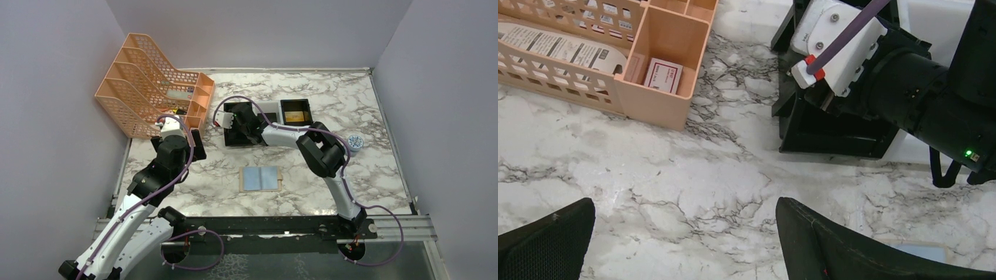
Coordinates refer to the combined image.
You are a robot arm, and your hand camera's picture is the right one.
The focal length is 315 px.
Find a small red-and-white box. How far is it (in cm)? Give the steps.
Pixel: (664, 75)
Edge pixels: (647, 71), (679, 80)
Apparent size = sqrt((679 - 647)^2 + (80 - 71)^2) = 33 px
Physical size: about 3.7 cm
Depth = focal length * physical size / apparent size = 315 * 3.7 / 33 = 35.3 cm
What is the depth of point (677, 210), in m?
0.341
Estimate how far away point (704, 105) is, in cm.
37.3
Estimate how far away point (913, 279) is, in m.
0.057
